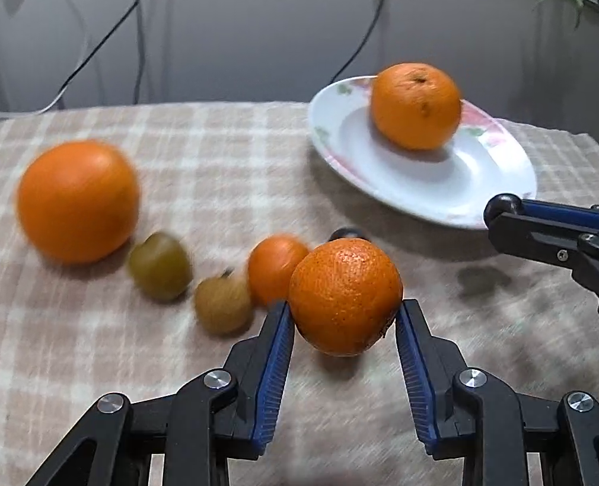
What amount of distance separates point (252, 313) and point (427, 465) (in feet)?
0.362

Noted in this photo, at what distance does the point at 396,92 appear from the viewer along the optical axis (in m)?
0.235

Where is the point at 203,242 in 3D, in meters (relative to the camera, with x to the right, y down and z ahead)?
(-0.055, 0.000, 0.202)

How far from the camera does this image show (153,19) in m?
0.341

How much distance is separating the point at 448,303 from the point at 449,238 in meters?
0.051

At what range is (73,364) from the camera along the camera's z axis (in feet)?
0.480

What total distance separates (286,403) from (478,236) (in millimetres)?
169

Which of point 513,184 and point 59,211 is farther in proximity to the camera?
point 513,184

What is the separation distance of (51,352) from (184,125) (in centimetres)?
19.2

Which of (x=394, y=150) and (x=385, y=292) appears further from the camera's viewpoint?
(x=394, y=150)

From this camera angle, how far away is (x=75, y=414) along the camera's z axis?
0.131 m

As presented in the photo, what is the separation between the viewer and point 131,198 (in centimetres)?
17.3

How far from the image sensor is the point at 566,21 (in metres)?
0.375

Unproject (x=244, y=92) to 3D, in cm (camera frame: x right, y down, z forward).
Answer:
(-7.6, -19.2, 44.2)

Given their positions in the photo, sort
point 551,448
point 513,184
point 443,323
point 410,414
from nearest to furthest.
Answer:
point 551,448
point 410,414
point 443,323
point 513,184

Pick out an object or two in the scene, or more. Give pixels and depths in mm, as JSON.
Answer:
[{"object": "brown fruit", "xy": [223, 306], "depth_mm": 158}, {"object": "mandarin", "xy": [347, 291], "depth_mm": 104}, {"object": "plate", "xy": [448, 196], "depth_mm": 244}, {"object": "green-brown fruit", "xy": [158, 267], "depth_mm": 163}]

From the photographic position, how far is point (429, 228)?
22.9 centimetres

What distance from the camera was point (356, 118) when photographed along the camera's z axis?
27.2 centimetres
